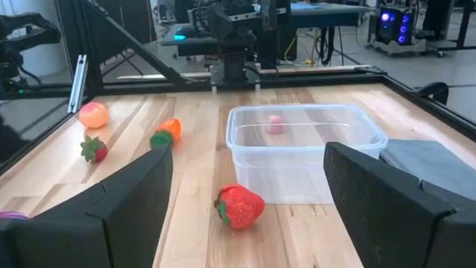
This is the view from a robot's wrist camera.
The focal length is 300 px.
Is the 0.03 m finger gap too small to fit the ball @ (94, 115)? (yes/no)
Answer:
yes
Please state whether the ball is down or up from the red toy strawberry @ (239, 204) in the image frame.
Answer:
up
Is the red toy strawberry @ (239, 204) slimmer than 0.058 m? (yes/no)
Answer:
yes
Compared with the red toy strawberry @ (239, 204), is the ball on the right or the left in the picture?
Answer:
left
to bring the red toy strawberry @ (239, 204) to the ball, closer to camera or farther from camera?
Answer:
farther
